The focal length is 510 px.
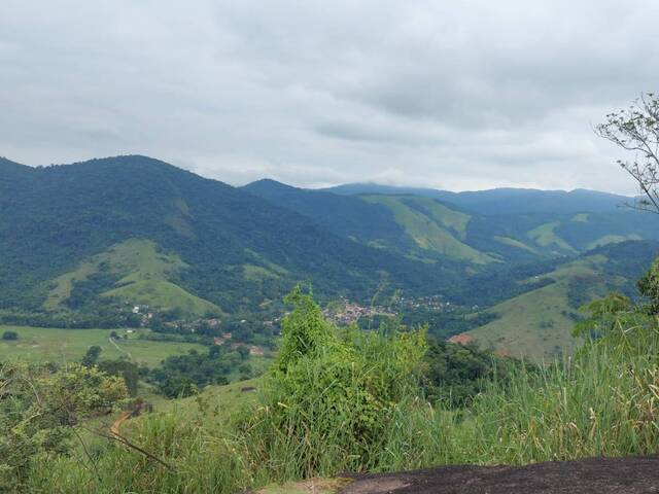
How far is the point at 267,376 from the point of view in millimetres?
6652

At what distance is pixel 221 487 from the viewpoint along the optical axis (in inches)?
205

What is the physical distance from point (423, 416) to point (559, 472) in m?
2.00

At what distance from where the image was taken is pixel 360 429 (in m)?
5.73

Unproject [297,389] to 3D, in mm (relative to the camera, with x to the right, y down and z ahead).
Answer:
(-370, 1626, 5836)

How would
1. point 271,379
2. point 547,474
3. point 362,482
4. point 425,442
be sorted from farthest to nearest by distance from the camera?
point 271,379, point 425,442, point 362,482, point 547,474

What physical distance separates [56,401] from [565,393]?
5.73 m

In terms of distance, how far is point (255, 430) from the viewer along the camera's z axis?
5.70 m

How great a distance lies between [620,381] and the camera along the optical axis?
476 cm

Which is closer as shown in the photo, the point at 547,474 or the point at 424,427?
the point at 547,474

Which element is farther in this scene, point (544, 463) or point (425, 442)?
point (425, 442)

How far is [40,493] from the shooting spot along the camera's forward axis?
5648 millimetres

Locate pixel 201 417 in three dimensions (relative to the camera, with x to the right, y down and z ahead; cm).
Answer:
(-161, 214, 644)

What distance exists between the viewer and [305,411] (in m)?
5.75

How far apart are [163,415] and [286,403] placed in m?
1.66

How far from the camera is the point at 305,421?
225 inches

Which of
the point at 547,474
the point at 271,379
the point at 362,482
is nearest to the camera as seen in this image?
the point at 547,474

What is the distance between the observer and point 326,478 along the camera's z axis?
476cm

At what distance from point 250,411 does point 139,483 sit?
1368 mm

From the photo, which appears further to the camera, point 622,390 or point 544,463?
point 622,390

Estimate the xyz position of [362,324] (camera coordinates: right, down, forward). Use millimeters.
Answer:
(495, 1151, 7578)

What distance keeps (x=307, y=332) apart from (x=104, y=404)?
9.01ft

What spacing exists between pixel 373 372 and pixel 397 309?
1.30 metres
